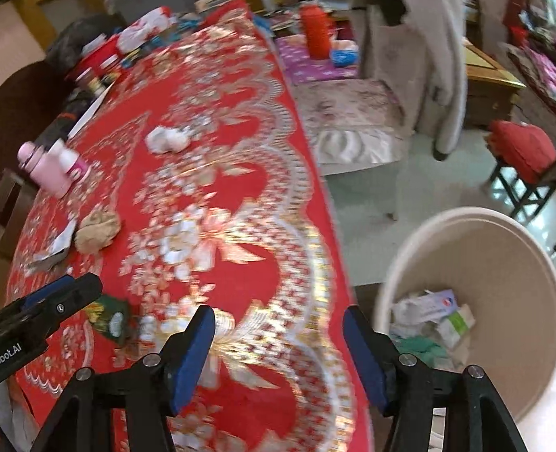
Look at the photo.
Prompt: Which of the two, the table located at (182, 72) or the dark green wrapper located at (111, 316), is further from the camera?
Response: That would be the table.

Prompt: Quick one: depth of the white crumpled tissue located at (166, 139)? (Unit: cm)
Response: Roughly 29.1 cm from the viewpoint.

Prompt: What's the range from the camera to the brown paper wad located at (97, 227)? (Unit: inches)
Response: The brown paper wad located at (97, 227) sits about 9.6 in away.

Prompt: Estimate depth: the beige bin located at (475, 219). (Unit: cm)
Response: About 22.2 cm from the camera.

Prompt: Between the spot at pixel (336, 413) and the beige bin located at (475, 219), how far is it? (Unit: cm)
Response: Best guess: 25.0 cm.

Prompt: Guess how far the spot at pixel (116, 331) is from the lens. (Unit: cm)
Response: Estimated at 18.2 cm.

